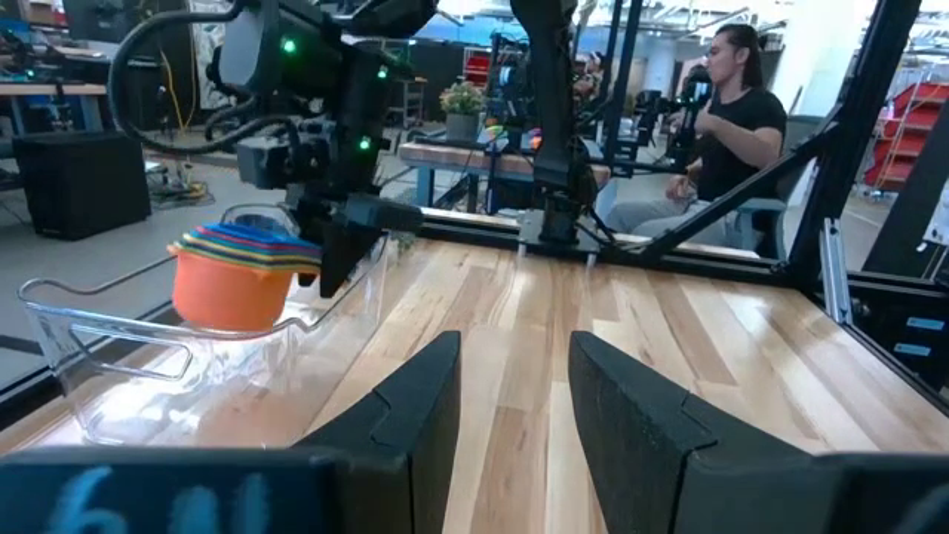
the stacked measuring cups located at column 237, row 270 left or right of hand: left
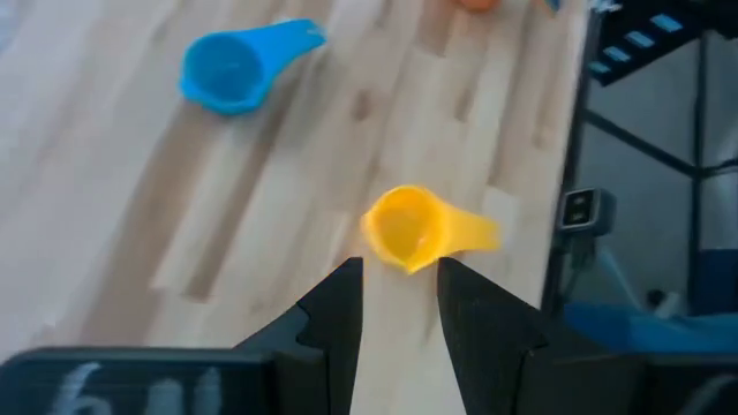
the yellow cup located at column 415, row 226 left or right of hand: right
